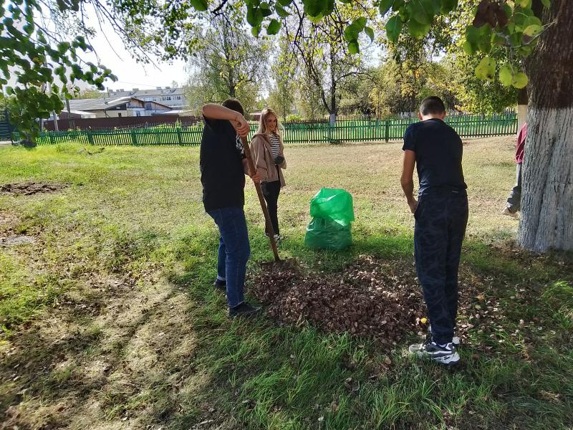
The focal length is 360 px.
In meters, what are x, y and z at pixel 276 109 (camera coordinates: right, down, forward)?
(-1.08, -11.75, 39.88)

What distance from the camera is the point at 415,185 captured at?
8.35 metres

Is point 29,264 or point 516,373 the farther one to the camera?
point 29,264

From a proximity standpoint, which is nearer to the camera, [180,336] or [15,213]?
[180,336]

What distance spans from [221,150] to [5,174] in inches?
463

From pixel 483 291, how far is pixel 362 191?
511 centimetres

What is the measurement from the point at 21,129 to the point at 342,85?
32077mm

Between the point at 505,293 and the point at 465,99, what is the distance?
34.6 feet

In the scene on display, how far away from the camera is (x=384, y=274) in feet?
12.3

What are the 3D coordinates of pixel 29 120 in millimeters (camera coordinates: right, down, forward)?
(-2304, -845, 3217)

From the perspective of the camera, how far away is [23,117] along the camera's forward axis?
317 centimetres

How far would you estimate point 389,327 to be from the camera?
2844 millimetres

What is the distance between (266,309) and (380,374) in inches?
48.0

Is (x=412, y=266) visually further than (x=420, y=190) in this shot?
Yes

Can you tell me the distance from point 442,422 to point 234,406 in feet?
4.05

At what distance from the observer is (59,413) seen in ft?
7.48

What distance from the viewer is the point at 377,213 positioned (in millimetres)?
6320

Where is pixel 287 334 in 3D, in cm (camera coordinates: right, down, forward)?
(1, 96, 288)

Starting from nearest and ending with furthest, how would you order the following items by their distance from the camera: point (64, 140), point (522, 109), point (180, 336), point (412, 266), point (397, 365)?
point (397, 365)
point (180, 336)
point (412, 266)
point (522, 109)
point (64, 140)

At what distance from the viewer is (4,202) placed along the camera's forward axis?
7727mm

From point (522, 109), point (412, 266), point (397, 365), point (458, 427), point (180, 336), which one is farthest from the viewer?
point (522, 109)

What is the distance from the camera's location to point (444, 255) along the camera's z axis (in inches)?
94.0

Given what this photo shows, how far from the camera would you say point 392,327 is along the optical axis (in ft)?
9.36
